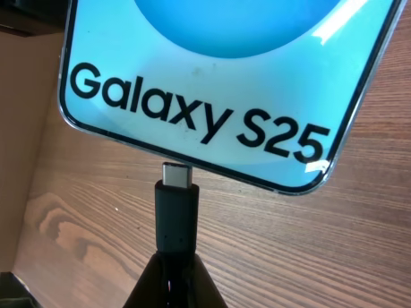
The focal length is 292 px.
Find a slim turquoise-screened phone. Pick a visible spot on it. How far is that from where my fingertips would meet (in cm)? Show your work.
Where the fingertips would meet: pixel (175, 267), depth ≈ 9.5 cm
Slim turquoise-screened phone: pixel (224, 80), depth ≈ 8.0 cm
Forward = object depth - fingertip depth = 8.0 - 9.5 = -1.5 cm
Right of the fingertips ≈ 1.3 cm
Down from the fingertips ≈ -5.7 cm
Distance = √(forward² + right² + down²) = √((-1.5)² + 1.3² + (-5.7)²) = 6.0 cm
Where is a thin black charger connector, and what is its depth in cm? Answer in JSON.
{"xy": [178, 210], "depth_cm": 8.5}
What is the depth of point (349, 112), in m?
0.075
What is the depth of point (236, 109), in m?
0.080
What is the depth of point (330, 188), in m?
0.285
